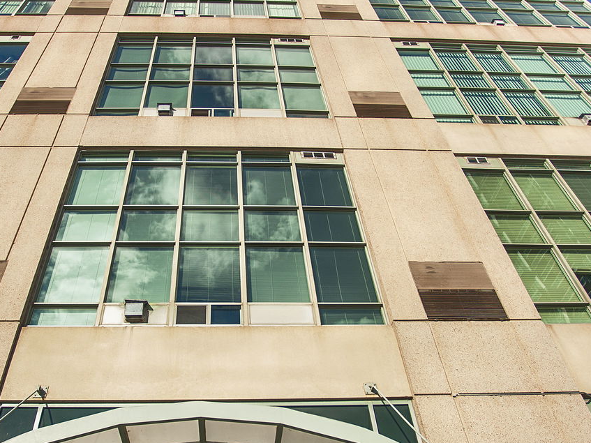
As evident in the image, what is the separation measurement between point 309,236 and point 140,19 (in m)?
11.4

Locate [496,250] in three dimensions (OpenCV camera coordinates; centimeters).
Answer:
(437, 72, 1149)

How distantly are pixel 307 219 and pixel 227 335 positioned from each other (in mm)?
3872

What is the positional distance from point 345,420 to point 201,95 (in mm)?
10656

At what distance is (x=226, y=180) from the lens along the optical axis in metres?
12.6

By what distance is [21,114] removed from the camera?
13.1 meters

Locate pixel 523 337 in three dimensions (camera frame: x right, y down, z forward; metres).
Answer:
(4.32, 2.27, 9.83)

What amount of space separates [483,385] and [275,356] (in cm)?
367

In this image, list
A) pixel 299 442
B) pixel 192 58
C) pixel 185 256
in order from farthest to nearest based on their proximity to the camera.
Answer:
pixel 192 58 → pixel 185 256 → pixel 299 442

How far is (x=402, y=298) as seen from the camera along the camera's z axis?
1005cm

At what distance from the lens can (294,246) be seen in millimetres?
11160

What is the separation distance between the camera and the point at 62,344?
8.43 m

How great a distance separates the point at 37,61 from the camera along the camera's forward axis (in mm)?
15019

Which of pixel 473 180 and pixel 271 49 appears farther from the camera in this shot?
pixel 271 49

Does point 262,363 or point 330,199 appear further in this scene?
point 330,199

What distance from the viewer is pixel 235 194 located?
12.2 m

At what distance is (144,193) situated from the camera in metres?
11.9

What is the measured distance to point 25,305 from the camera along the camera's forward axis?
8.84 meters

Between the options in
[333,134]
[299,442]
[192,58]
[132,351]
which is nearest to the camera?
[299,442]

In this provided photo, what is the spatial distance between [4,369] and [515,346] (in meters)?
9.35

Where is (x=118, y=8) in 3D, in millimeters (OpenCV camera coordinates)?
(-6450, -7585, 18238)

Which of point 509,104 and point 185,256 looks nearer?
point 185,256

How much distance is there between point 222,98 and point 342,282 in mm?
7570
